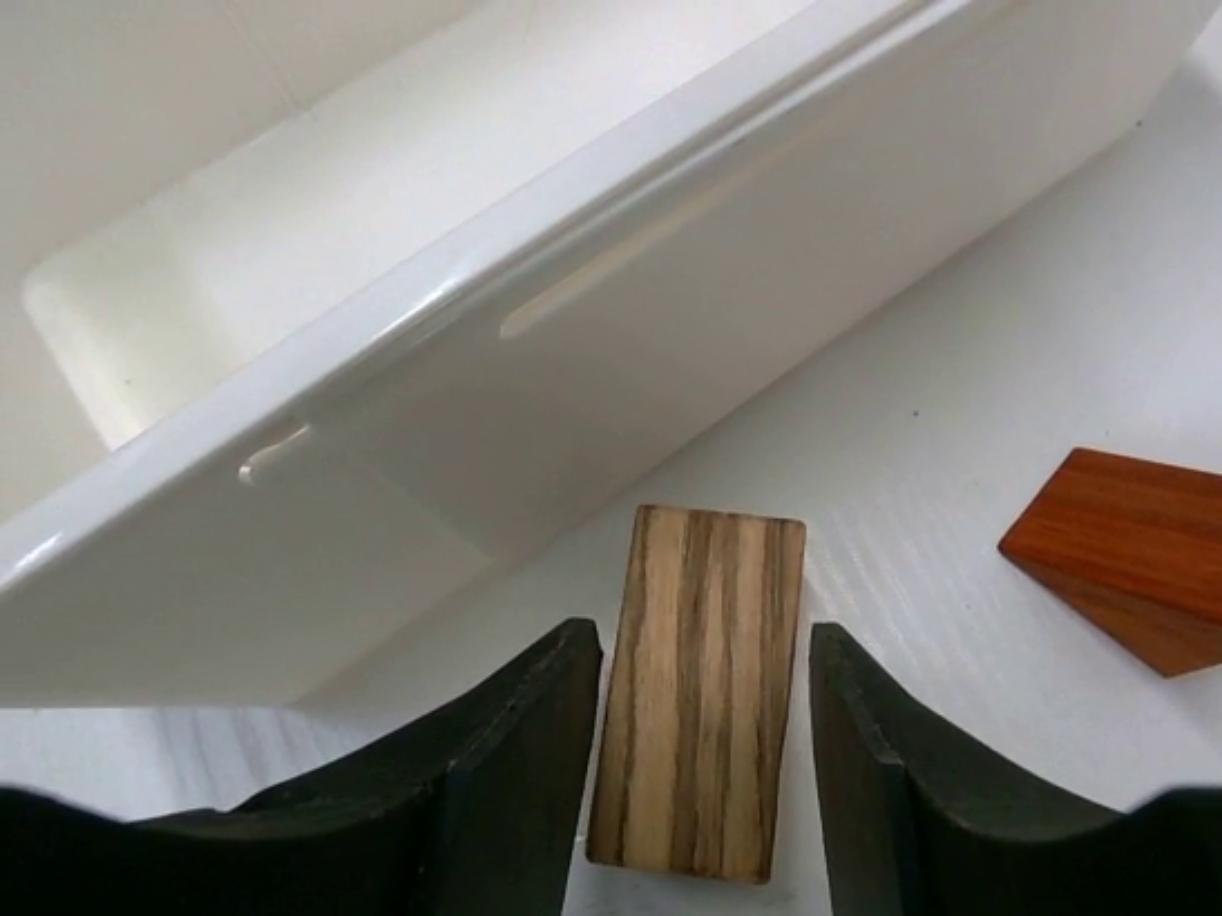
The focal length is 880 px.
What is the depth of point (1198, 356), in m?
0.191
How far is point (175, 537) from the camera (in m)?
0.096
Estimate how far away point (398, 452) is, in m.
0.113
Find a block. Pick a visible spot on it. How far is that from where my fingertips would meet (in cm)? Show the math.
Where the fingertips would meet: pixel (700, 642), depth ~ 14.9 cm
Block: pixel (698, 709), depth ~ 13.1 cm
Ahead = object depth - fingertip depth = 13.1 - 14.9 = -1.8 cm
Right of the fingertips ~ 0.0 cm
Down from the fingertips ~ 0.8 cm
Total distance = sqrt(ahead**2 + right**2 + down**2) = sqrt((-1.8)**2 + 0.0**2 + 0.8**2) = 2.0 cm
